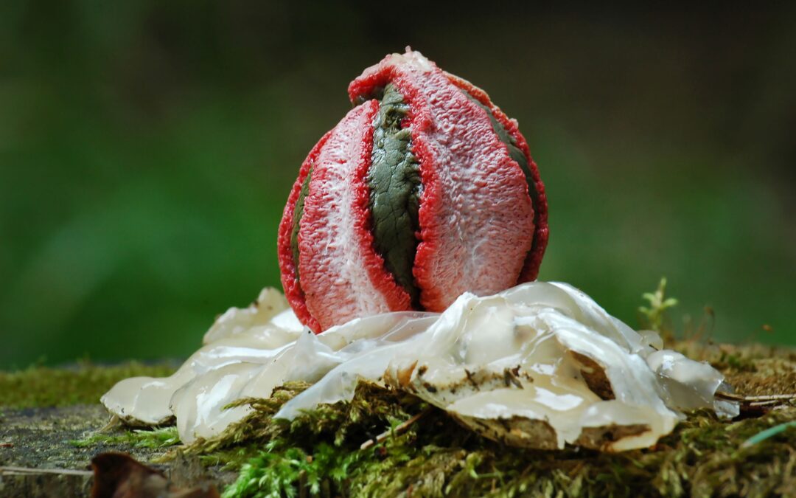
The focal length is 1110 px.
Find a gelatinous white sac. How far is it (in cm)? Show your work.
Location: (450, 368)
Edge pixels: (121, 382), (718, 372)
Size in the image = sqrt((718 - 121)^2 + (382 - 372)^2) = 597 px
Physical size ≈ 6.3 cm
Distance from the camera = focal length * physical size / size in the image = 1110 * 6.3 / 597 = 11.7 cm
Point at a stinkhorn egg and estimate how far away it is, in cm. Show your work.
Location: (410, 201)
Edge pixels: (290, 302), (508, 118)
Size in the image = sqrt((508 - 290)^2 + (302 - 118)^2) = 285 px
Physical size ≈ 3.4 cm
Distance from the camera = focal length * physical size / size in the image = 1110 * 3.4 / 285 = 13.2 cm
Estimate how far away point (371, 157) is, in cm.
13.3
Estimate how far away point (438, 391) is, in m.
0.110
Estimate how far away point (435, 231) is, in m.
0.129
